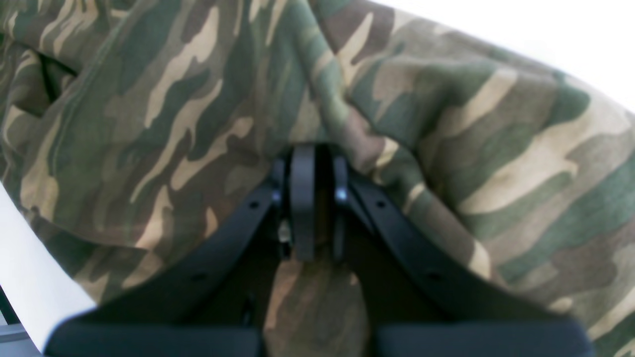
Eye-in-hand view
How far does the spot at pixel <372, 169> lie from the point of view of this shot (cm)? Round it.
10
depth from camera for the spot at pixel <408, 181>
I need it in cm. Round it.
10
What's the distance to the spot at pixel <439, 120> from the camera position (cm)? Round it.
10
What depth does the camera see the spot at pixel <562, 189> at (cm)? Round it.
10
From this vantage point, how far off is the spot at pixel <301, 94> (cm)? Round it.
11
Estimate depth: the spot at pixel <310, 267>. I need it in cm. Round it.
11
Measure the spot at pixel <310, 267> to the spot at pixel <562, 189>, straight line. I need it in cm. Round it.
10
